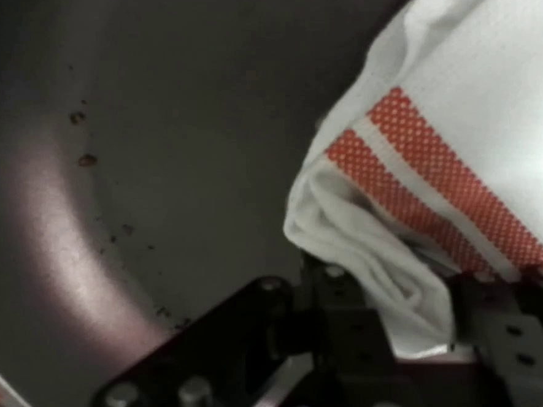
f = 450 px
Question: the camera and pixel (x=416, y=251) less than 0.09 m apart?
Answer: no

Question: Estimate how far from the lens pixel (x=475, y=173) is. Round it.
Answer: 0.13 m

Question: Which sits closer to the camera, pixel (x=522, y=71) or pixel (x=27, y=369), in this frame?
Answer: pixel (x=522, y=71)

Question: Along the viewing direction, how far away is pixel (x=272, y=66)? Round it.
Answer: 0.15 m

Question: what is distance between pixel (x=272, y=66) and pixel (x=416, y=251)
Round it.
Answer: 0.08 m

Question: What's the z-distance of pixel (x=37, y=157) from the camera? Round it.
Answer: 0.18 m

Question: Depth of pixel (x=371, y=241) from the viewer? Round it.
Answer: 0.13 m

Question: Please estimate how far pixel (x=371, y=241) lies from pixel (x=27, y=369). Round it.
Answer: 0.16 m

